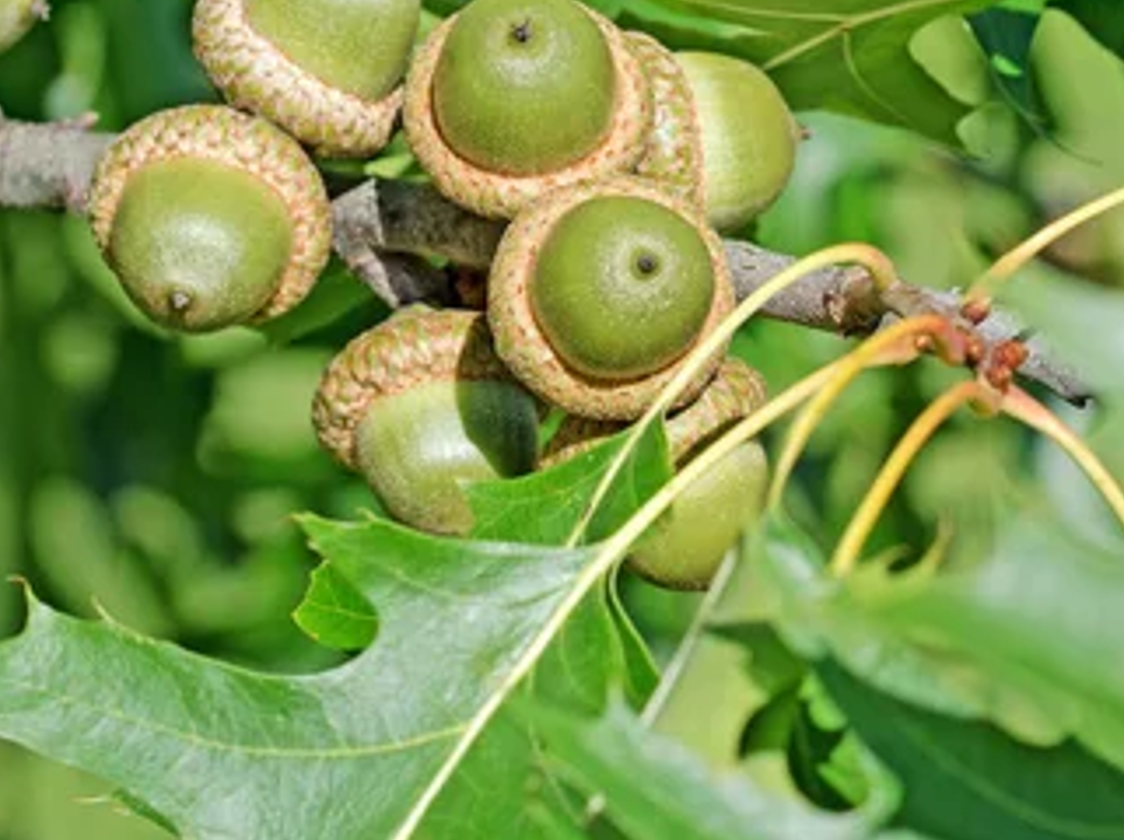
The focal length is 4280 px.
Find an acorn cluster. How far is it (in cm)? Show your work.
Position in the image: (498, 155)
Edge pixels: (197, 50), (758, 386)
Size in pixels = sqrt((758 - 197)^2 + (386 - 50)^2) = 654 px
Real size: about 4.0 cm
Distance from the camera = focal length * real size / size in pixels = 4280 * 4.0 / 654 = 26.2 cm
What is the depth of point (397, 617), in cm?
24.3
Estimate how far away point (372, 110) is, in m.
0.270
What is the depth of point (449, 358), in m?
0.264
